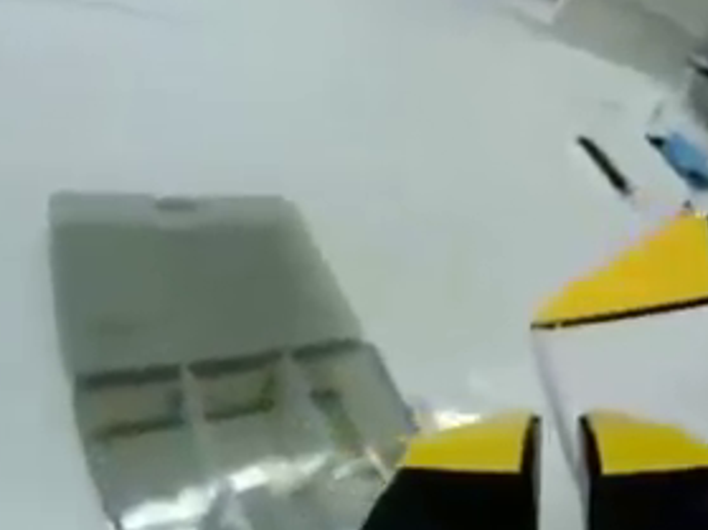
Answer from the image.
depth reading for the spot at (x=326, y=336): 30.5 cm
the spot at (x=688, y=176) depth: 86.8 cm
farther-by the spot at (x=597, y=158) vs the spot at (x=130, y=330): 43.9 cm
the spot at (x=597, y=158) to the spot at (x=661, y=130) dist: 38.1 cm
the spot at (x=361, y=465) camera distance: 25.2 cm
